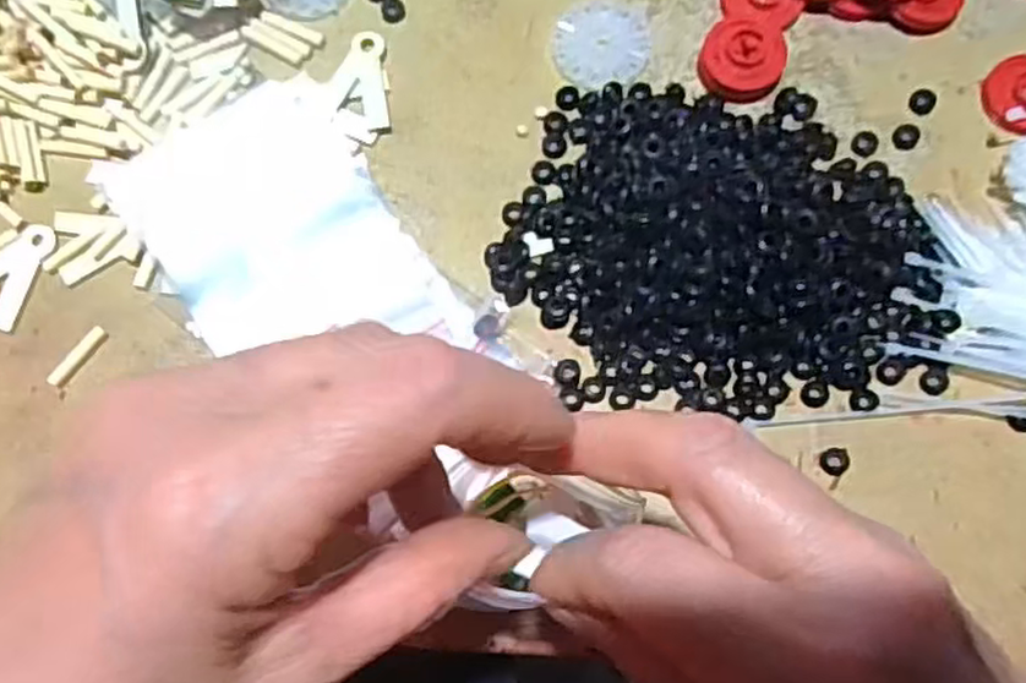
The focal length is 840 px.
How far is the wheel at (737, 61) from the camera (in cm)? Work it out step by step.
Edge pixels: (696, 61), (787, 61)
Physical size ≈ 3.6 cm
Apparent size = 787 − 696 = 91 px
Depth = focal length × physical size / apparent size = 840 × 3.6 / 91 = 33.2 cm
